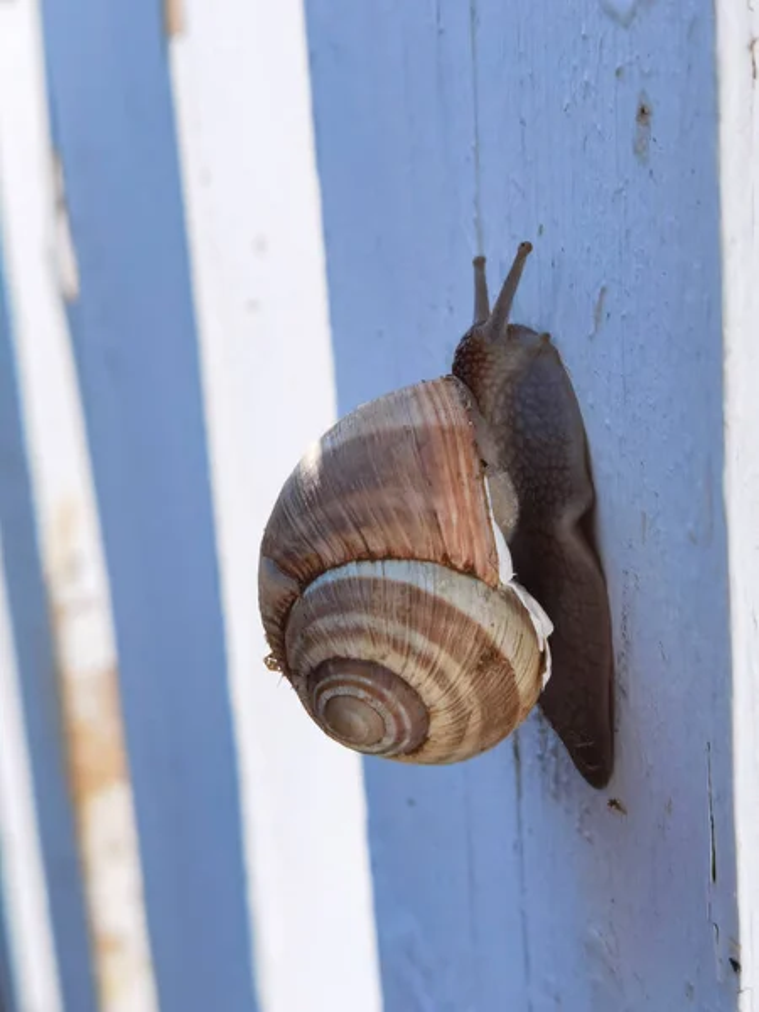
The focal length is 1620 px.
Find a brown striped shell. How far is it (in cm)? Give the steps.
Pixel: (402, 584)
Endpoints: (371, 402), (429, 759)
Size in pixels = √((429 - 371)² + (759 - 402)²) = 362 px
Physical size ≈ 3.3 cm
Distance from the camera = focal length × physical size / size in pixels = 1620 × 3.3 / 362 = 14.8 cm
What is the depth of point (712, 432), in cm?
13.1
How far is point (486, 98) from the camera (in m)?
0.158
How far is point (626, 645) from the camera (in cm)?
14.7
